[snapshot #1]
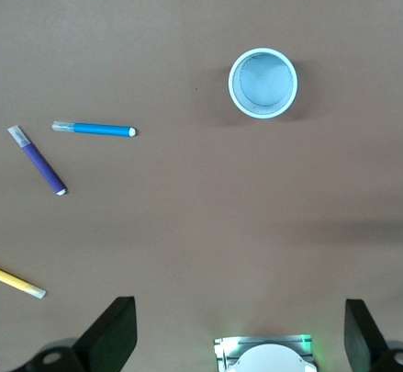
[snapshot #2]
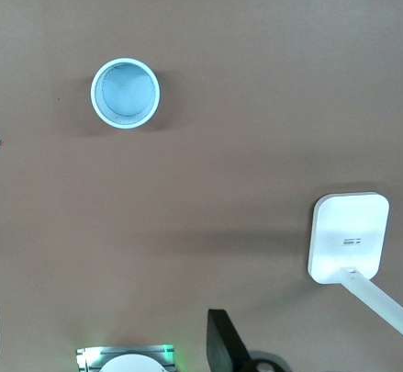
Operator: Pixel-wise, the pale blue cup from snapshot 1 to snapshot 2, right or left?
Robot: left
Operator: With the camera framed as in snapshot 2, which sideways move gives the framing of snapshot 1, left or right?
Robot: left
